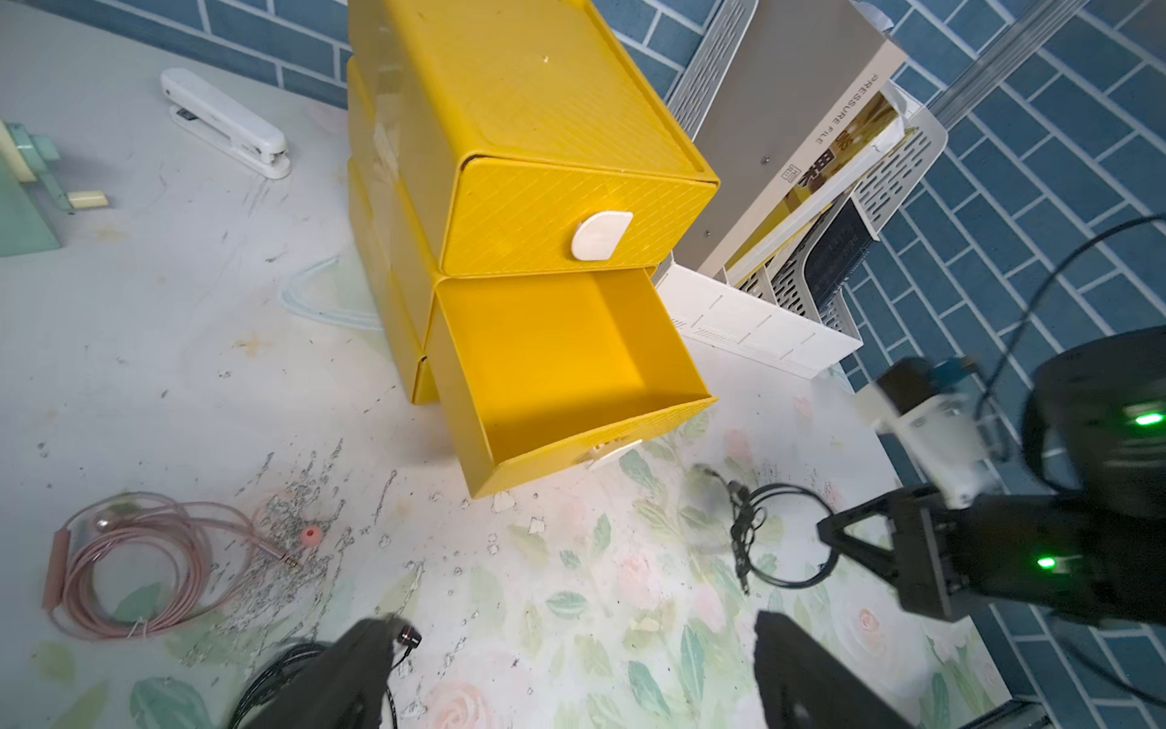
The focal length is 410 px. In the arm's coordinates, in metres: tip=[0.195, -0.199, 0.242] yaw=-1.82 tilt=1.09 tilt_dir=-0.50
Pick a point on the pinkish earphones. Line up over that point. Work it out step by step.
Pinkish earphones: at (138, 567)
Where the gripper would land: (418, 652)
Offset right in the image ~ -0.163 m
Offset up in the image ~ 0.038 m
Image right, in the arm's axes = (cos(yaw), sin(yaw)) = (cos(-1.82), sin(-1.82)) = (-0.247, -0.969)
Image up, in the arm's axes = (-sin(yaw), cos(yaw)) = (0.969, -0.247)
Move = offset right * image right + offset up * image up = -0.163 * (-0.247, -0.969) + 0.038 * (0.969, -0.247) = (0.077, 0.149) m
Goal = tip + move = (0.195, -0.199) + (0.077, 0.149) = (0.272, -0.050) m
Distance to move = sqrt(0.077**2 + 0.149**2) = 0.168 m
Lined up before the move (within 0.02 m)? 0.168 >= 0.02, so no
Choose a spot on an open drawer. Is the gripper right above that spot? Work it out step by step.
Open drawer: at (555, 367)
Where the gripper would land: (418, 652)
Offset right in the image ~ 0.058 m
Offset up in the image ~ 0.179 m
Image right, in the arm's axes = (cos(yaw), sin(yaw)) = (cos(-1.82), sin(-1.82)) = (-0.247, -0.969)
Image up, in the arm's axes = (-sin(yaw), cos(yaw)) = (0.969, -0.247)
Move = offset right * image right + offset up * image up = 0.058 * (-0.247, -0.969) + 0.179 * (0.969, -0.247) = (0.159, -0.100) m
Goal = tip + move = (0.195, -0.199) + (0.159, -0.100) = (0.354, -0.299) m
Distance to move = sqrt(0.159**2 + (-0.100)**2) = 0.188 m
Lined up (within 0.02 m)? 0.188 >= 0.02, so no
